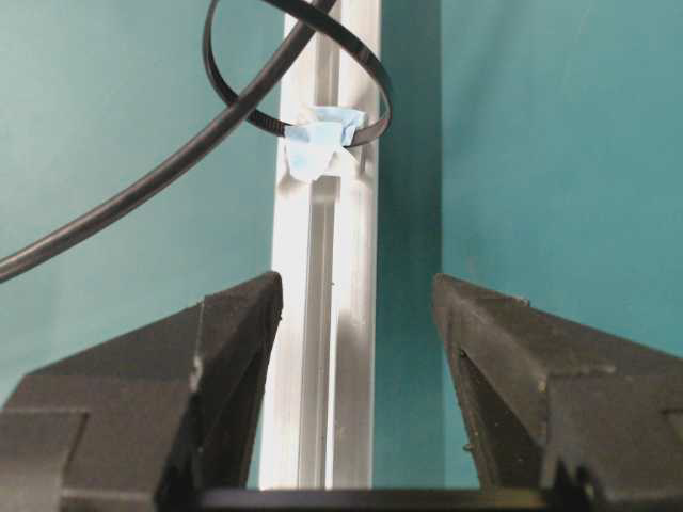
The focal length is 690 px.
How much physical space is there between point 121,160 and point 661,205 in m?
0.175

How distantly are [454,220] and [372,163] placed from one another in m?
0.040

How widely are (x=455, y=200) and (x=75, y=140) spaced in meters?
0.128

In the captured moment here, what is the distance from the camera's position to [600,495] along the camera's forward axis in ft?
0.260

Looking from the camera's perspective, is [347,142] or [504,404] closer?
[504,404]

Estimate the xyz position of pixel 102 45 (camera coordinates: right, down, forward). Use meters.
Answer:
(-0.082, -0.077, 0.242)

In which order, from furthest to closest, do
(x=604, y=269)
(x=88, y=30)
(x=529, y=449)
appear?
1. (x=88, y=30)
2. (x=604, y=269)
3. (x=529, y=449)

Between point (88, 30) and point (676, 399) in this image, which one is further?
point (88, 30)

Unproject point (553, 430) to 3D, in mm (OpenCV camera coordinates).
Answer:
(29, 22, 92)

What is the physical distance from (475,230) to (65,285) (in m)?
0.131

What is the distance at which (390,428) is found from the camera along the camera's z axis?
205mm

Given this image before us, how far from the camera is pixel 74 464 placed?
0.256 ft

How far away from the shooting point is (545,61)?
0.766ft

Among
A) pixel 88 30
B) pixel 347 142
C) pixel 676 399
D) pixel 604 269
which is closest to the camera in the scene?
pixel 676 399

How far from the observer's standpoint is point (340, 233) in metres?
0.196

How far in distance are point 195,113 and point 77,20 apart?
0.189ft

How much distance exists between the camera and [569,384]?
0.300ft

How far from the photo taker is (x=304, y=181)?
0.199m

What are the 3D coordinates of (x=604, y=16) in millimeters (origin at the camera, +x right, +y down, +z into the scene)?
(91, -85, 236)

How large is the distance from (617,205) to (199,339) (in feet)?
0.525

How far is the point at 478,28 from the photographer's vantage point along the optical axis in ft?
0.779

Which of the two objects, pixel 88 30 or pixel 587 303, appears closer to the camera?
pixel 587 303

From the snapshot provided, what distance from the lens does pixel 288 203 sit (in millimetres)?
203
